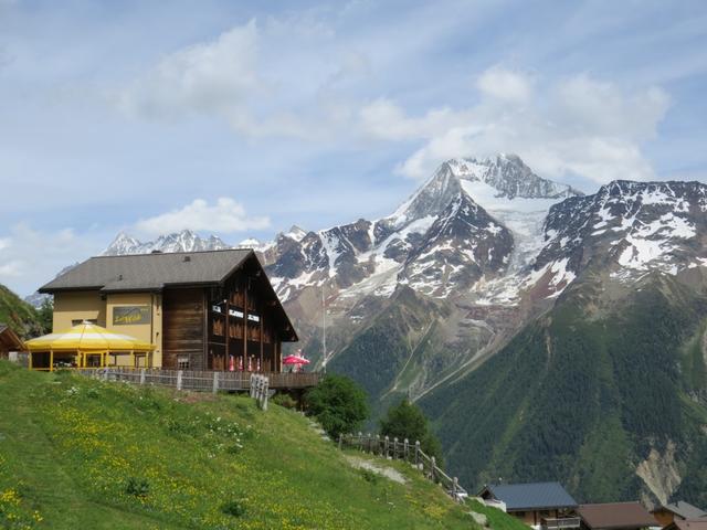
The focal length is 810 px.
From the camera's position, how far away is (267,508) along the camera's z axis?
1126 inches

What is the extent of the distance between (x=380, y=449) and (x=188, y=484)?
103 ft

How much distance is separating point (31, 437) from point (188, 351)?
4017 centimetres

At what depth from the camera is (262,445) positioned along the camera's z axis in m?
38.8

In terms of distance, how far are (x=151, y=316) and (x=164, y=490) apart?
4298cm

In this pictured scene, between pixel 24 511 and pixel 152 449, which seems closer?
pixel 24 511

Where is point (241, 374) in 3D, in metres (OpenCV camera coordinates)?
(-7.88, 7.73, 57.16)

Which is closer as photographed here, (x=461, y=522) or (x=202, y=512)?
(x=202, y=512)

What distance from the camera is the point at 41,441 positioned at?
29.4 meters

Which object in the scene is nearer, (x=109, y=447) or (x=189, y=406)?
(x=109, y=447)

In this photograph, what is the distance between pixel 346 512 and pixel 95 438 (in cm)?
1015

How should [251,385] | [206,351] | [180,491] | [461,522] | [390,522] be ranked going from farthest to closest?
[206,351]
[251,385]
[461,522]
[390,522]
[180,491]

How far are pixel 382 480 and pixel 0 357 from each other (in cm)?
2820

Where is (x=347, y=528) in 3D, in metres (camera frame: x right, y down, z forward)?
(-0.22, 9.53, 29.41)

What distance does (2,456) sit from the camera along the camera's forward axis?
86.3 ft

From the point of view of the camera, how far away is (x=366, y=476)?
40812 mm

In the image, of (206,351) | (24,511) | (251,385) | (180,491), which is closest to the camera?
(24,511)

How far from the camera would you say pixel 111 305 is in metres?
69.5

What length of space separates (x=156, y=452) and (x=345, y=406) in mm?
36438

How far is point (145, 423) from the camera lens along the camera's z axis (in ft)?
115

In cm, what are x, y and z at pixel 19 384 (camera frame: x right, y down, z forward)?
(-1553, 557, 3778)

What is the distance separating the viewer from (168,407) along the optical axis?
39.5 m

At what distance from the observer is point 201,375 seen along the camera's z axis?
54125 mm
